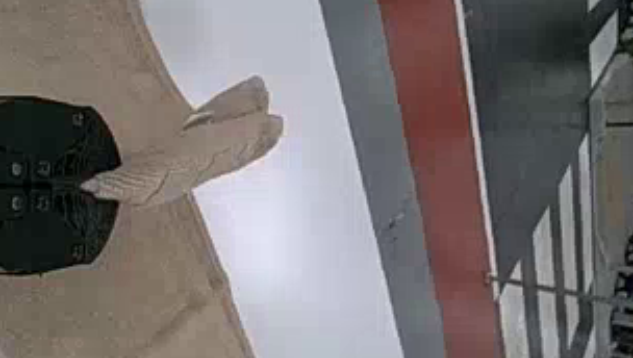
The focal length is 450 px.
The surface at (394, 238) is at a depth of 2.53m.
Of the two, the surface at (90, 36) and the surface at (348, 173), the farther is the surface at (348, 173).
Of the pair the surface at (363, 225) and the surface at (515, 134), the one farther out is the surface at (515, 134).
